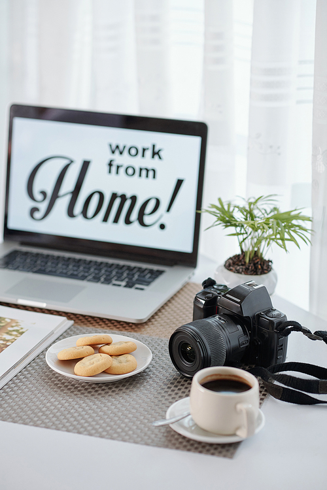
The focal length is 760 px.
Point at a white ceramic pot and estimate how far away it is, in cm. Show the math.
Pixel: (244, 277)
Edge pixels: (214, 275), (276, 281)
Size in pixels = √((276 − 214)² + (281 − 275)²) = 62 px
Real size ≈ 10.2 cm
Depth = focal length × real size ÷ size in pixels = 760 × 10.2 ÷ 62 = 125.0 cm
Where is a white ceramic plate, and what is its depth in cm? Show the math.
Pixel: (103, 376)
Edge pixels: (46, 359), (151, 359)
Size in pixels = 151 − 46 = 105 px
Real size ≈ 14.7 cm
Depth = focal length × real size ÷ size in pixels = 760 × 14.7 ÷ 105 = 106.4 cm
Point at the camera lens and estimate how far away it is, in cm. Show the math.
Pixel: (208, 343)
Edge pixels: (170, 355), (247, 332)
Size in pixels = √((247 − 170)² + (355 − 332)²) = 80 px
Real size ≈ 11.0 cm
Depth = focal length × real size ÷ size in pixels = 760 × 11.0 ÷ 80 = 104.5 cm
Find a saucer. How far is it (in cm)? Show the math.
Pixel: (198, 432)
Edge pixels: (165, 416), (256, 433)
Size in pixels = √((256 − 165)² + (433 − 416)²) = 93 px
Real size ≈ 11.3 cm
Depth = focal length × real size ÷ size in pixels = 760 × 11.3 ÷ 93 = 92.3 cm
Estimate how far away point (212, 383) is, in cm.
94.9
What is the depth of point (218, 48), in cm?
149.5
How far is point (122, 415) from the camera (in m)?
0.977
